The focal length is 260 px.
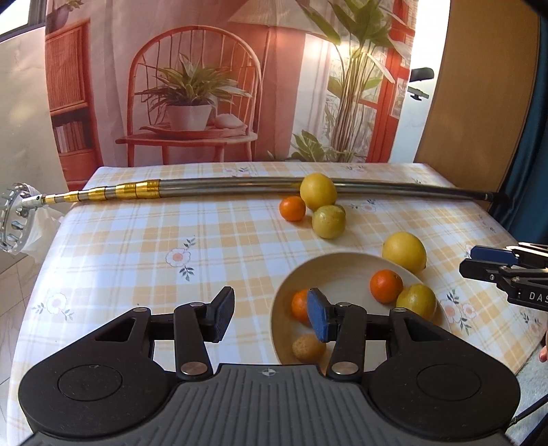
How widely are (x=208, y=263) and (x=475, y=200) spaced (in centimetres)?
69.2

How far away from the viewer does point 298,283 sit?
0.855ft

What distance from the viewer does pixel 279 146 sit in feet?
2.694

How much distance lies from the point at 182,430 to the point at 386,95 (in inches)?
37.00

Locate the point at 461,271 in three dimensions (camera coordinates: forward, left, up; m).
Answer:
(0.193, -0.184, -0.038)

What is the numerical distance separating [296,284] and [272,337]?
0.072m

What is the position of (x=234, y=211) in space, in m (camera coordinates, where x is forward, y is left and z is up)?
(0.385, 0.052, 0.031)

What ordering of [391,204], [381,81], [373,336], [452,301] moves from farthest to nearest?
[381,81] → [391,204] → [452,301] → [373,336]

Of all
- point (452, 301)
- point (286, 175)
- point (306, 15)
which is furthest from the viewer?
point (306, 15)

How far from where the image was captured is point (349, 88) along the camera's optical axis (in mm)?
700

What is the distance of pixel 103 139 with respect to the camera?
680mm

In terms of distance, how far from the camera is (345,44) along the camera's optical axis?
23.75 inches

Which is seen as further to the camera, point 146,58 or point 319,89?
point 319,89

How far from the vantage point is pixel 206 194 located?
408mm

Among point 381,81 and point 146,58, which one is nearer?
point 146,58

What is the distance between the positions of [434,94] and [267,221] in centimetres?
68.3

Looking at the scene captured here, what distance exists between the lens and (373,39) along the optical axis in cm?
58.8

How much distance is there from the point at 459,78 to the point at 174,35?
0.832 metres

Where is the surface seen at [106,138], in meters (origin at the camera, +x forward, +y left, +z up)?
(0.679, 0.536, 0.306)

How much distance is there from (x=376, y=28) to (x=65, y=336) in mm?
999

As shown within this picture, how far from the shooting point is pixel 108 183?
16.59 inches

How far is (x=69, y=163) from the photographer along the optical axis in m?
0.693

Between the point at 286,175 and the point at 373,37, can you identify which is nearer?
the point at 286,175
